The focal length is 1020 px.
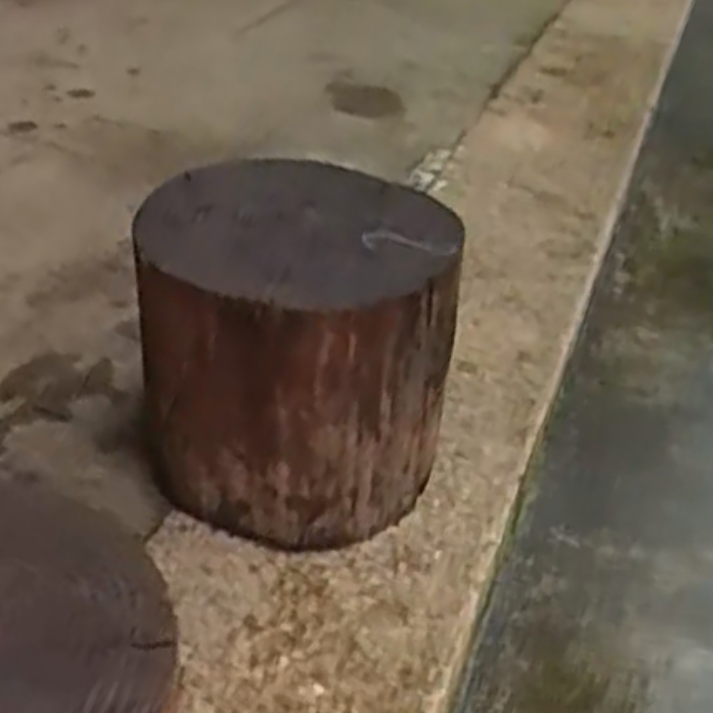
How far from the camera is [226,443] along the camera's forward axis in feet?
2.776

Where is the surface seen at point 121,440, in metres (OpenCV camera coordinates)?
(-0.228, 0.081, 0.984)

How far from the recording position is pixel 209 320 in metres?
0.770

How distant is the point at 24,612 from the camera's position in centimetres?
49.7

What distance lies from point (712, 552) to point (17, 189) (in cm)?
105.1

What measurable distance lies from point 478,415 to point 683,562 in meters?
0.253

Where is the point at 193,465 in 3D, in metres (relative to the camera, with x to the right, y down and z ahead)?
(-0.142, 0.095, 0.888)

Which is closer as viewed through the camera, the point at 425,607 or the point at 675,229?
the point at 425,607

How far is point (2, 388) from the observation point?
1.070 m

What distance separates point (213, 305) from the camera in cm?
76.5

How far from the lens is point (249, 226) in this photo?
35.52 inches

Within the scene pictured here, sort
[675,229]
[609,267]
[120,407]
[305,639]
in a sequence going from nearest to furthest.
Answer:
[305,639] < [120,407] < [609,267] < [675,229]

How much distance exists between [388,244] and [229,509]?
0.880 feet

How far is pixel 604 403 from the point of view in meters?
1.289

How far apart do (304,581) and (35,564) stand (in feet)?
1.188

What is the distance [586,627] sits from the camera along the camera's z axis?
0.975m

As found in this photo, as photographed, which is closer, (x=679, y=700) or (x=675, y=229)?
(x=679, y=700)

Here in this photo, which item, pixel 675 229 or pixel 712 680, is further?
pixel 675 229

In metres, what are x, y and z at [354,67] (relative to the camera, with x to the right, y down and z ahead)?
(-0.006, -0.629, 2.217)

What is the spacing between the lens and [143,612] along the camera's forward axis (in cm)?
49.3

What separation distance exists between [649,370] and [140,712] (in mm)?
1092

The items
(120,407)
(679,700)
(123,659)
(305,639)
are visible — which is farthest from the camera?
(120,407)

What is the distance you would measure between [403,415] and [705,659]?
37.3cm
